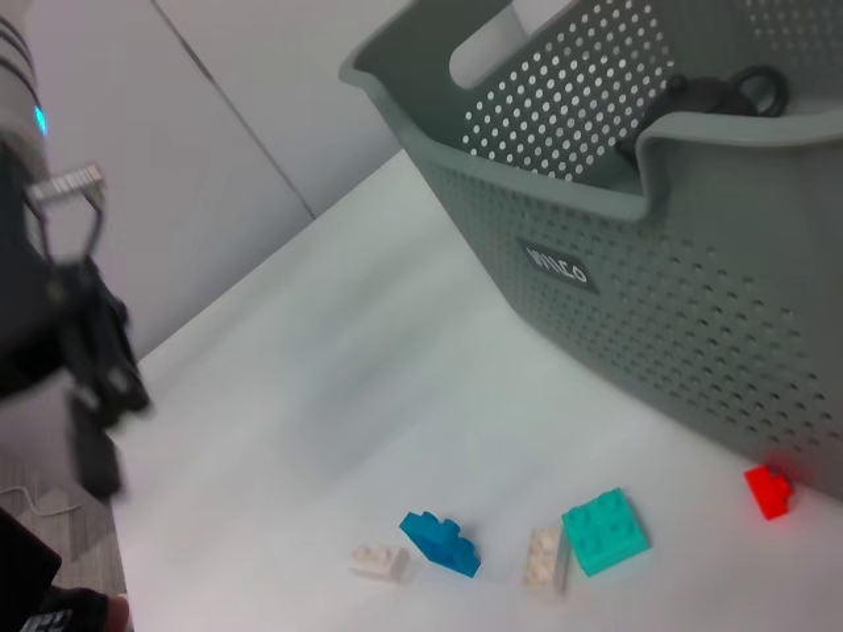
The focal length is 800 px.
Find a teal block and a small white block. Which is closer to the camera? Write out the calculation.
Teal block: pixel (603, 529), depth: about 36.6 cm
Small white block: pixel (376, 562), depth: about 43.6 cm
Comparison: 36.6 < 43.6
Closer to the camera: teal block
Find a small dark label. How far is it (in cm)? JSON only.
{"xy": [563, 266], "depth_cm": 35.7}
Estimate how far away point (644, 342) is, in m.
0.343
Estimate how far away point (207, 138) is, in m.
0.824
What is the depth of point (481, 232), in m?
0.438
